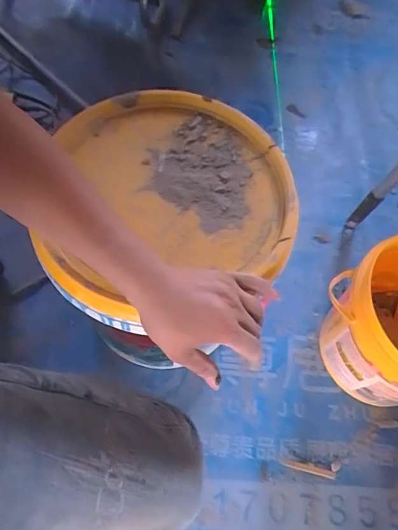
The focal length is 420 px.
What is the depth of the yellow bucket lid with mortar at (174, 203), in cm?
49.8
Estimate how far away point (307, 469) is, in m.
0.69
